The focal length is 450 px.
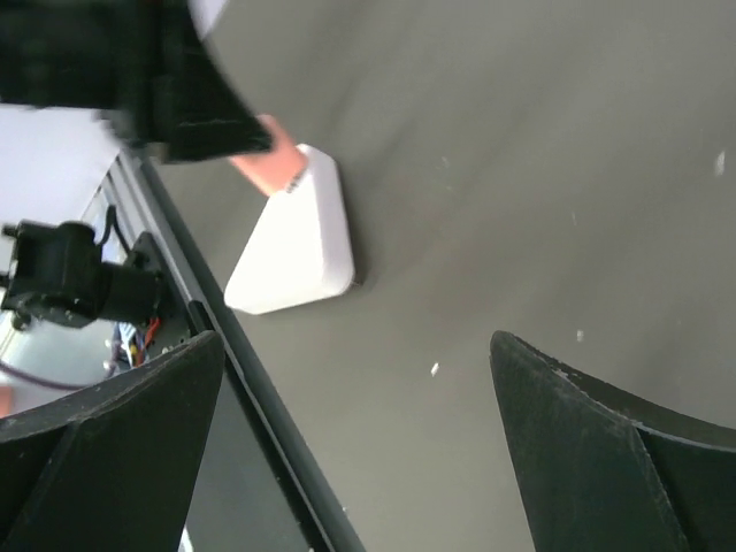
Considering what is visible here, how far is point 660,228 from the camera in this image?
0.748 feet

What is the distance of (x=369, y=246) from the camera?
13.50 inches

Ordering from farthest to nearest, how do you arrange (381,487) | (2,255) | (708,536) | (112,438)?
(2,255) > (381,487) > (112,438) > (708,536)

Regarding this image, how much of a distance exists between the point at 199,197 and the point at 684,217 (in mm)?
460

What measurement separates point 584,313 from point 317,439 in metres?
0.206

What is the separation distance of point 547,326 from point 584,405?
0.576ft

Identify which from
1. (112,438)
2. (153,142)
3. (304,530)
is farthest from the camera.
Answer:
(304,530)

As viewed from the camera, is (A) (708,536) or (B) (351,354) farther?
(B) (351,354)

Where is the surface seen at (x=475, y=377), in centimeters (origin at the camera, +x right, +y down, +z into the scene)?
(6.5, 5.9, 27.1)

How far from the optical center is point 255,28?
51.8 cm

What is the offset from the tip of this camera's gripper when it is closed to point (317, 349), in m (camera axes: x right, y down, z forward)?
(-0.035, 0.034, 0.205)

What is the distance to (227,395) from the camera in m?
0.403

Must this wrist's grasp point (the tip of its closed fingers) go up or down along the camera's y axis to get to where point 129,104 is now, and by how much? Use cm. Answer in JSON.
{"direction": "up", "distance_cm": 11.3}

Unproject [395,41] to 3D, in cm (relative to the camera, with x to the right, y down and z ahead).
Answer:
(2.3, -19.8, 37.3)

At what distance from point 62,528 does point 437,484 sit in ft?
0.779

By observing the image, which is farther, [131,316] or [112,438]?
[131,316]

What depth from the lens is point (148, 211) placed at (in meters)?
0.582

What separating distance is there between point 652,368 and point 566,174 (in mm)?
117

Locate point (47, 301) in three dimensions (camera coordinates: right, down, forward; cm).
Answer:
(-28.6, 2.0, 39.8)

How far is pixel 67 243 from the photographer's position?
16.20 inches

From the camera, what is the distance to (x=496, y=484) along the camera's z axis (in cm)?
25.1

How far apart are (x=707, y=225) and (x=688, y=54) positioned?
9.6 cm

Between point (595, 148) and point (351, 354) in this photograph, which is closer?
point (595, 148)

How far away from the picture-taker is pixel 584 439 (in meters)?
0.086

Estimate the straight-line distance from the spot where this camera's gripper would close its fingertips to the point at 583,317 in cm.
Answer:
15.1

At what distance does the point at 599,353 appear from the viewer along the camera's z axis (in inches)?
9.18

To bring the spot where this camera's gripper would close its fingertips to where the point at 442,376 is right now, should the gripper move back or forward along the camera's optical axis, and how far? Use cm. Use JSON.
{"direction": "forward", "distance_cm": 13.6}
